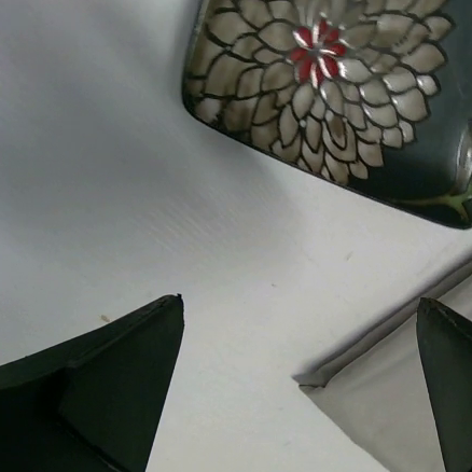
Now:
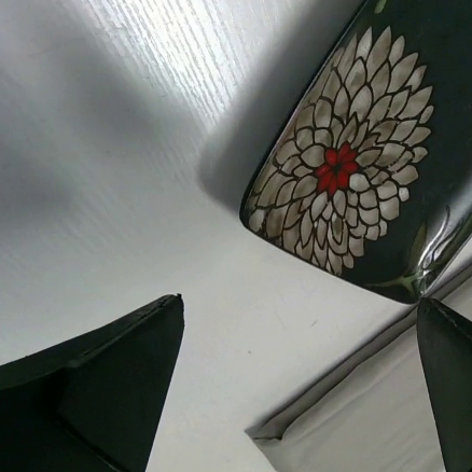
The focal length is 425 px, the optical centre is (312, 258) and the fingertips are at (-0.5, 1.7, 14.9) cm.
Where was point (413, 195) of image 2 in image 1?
[443, 86]
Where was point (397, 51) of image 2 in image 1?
out of view
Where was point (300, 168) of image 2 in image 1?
[263, 52]
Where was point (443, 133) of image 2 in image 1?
out of view
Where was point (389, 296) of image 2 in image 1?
[429, 218]
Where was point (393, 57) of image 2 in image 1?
out of view
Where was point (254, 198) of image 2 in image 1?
[196, 82]
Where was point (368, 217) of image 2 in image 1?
[379, 116]
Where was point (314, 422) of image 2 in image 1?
[363, 373]
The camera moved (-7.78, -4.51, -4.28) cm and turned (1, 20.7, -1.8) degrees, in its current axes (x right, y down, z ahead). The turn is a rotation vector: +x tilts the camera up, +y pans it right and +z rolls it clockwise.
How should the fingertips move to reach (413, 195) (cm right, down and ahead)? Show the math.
Same point in image 1: (443, 86)
Lens distortion: small
With the camera's turn undone = (443, 86) rotated by (-1, -20.7, 1.8) degrees = (290, 104)
Disparity in x = 290 - 413 = -123 px
Pixels from centre = 290 - 312 = -22 px
Depth = (focal length · move right - pixels from centre · move ahead) / disparity = (425 · (-7.78) - (-22) · (-4.28)) / (-123) = (-3306.5 - 94.16) / (-123) = -3400.66 / (-123) = 27.6 cm
Right of the camera = (x - centre x) · depth / focal length = (413 - 312) · 27.6 / 425 = 6.6 cm
Down from the camera = (y - centre y) · depth / focal length = (195 - 258) · 27.6 / 425 = -4.1 cm
Offset = (right, down, depth) - fingertips = (6.6, -4.1, 27.6) - (-0.5, 1.7, 14.9) = (7.1, -5.8, 12.7) cm
Between the fingers? no
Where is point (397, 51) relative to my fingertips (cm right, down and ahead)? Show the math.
Same point in image 1: out of view, so can't triangulate
Estimated depth ≈ 20.7 cm
Right of the camera = (x - centre x) · depth / focal length = (397 - 312) · 20.7 / 425 = 4.1 cm
Down from the camera = (y - centre y) · depth / focal length = (51 - 258) · 20.7 / 425 = -10.1 cm
Offset = (right, down, depth) - fingertips = (4.1, -10.1, 20.7) - (-0.5, 1.7, 14.9) = (4.6, -11.8, 5.8) cm
Between the fingers? no
